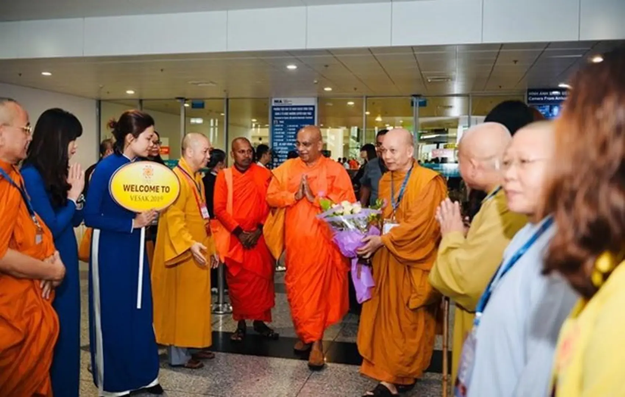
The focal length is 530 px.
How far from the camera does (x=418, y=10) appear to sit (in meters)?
6.44

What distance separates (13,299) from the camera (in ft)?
7.13

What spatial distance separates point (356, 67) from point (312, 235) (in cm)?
491

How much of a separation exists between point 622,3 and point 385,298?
489 cm

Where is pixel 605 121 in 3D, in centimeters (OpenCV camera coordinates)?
(42, -11, 75)

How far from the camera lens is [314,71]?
8.55m

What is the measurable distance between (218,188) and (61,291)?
2155 mm

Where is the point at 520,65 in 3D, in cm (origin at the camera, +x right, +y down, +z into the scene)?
(313, -200, 792)

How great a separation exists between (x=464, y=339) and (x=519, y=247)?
0.67m

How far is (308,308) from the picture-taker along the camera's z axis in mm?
3916

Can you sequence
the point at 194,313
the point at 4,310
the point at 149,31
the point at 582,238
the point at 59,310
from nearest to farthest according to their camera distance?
the point at 582,238, the point at 4,310, the point at 59,310, the point at 194,313, the point at 149,31

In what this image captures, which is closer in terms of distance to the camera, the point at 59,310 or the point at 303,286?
the point at 59,310

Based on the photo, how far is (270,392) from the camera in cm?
334

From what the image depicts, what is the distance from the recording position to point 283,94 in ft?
37.1

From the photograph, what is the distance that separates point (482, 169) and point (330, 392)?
2.01 meters

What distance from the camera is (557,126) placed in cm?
83

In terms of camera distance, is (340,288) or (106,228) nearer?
(106,228)

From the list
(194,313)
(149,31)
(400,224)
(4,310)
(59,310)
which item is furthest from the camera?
(149,31)

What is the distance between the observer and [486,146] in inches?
78.5

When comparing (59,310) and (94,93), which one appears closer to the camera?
(59,310)

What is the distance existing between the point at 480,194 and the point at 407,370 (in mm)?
1366

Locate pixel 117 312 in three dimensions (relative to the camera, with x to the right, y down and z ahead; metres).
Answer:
(-1.13, 0.66, 3.04)

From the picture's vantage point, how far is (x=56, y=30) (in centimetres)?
758
